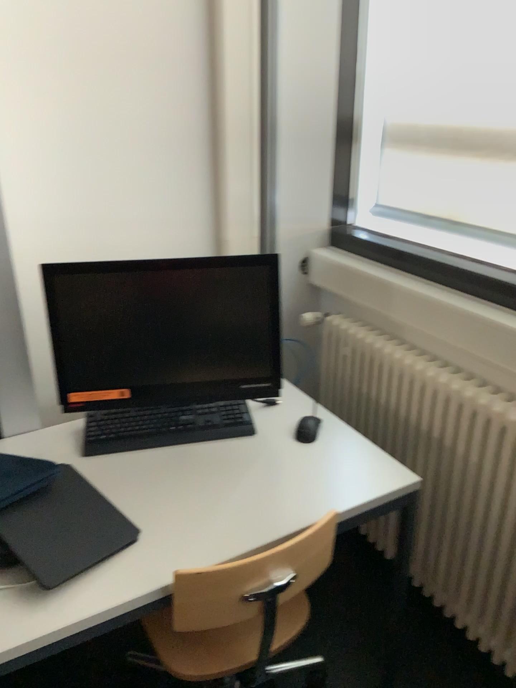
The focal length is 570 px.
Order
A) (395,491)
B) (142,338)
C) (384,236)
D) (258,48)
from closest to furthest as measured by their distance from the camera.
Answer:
1. (395,491)
2. (142,338)
3. (258,48)
4. (384,236)

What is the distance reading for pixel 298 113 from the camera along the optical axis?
197 centimetres

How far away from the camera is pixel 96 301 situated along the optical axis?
4.69 feet

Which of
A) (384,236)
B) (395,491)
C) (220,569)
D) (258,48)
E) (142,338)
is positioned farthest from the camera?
(384,236)

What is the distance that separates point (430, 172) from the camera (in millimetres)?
1976

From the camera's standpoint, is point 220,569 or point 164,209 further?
point 164,209

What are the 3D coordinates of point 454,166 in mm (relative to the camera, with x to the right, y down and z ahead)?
(673, -579, 1962)

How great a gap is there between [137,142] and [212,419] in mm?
849

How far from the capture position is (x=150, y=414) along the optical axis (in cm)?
154

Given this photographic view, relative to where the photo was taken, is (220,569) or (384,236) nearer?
(220,569)

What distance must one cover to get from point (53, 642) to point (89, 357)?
678mm

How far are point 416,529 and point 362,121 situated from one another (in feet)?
4.75

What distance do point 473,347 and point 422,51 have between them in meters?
1.22

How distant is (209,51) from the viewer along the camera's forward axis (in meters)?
1.72

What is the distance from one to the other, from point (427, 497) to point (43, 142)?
150 centimetres

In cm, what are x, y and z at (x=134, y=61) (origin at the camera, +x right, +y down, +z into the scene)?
(-35, -78, 163)

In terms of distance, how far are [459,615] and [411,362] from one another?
76 centimetres

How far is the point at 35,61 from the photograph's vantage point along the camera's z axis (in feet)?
4.97

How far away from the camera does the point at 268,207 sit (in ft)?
6.60

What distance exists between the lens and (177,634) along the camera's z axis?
1243mm

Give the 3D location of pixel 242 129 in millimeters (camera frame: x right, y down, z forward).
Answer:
(-48, -657, 1822)

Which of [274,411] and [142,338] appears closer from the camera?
[142,338]

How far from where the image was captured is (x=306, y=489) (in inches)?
52.5
